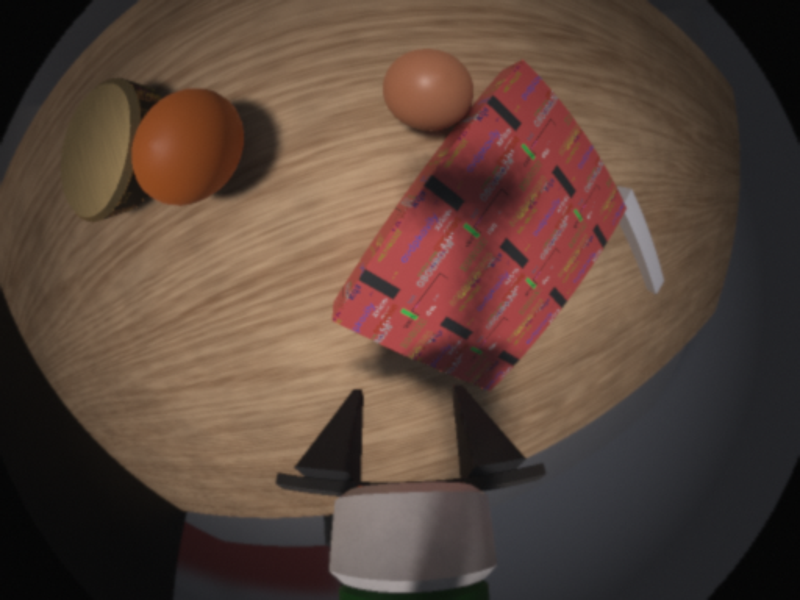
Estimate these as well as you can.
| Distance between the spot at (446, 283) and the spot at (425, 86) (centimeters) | 9.7 |
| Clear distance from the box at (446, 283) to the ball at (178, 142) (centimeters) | 8.1 |
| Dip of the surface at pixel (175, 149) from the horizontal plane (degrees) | 25 |
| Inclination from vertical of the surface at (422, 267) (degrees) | 90 |
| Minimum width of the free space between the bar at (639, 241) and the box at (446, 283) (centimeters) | 0.6 |
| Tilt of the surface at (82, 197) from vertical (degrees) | 90 |
